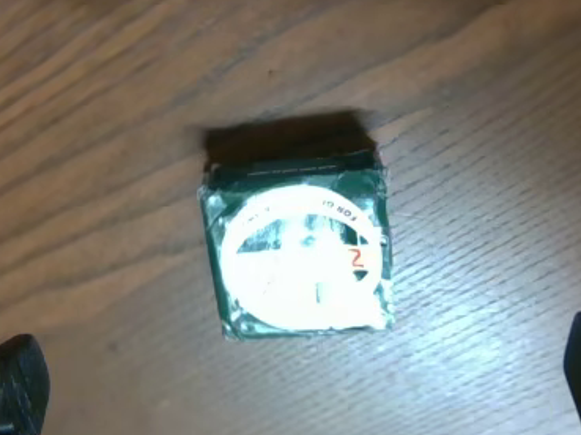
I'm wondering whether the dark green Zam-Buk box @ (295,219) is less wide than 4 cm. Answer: No.
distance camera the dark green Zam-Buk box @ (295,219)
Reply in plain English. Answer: It's 17.0 cm away.
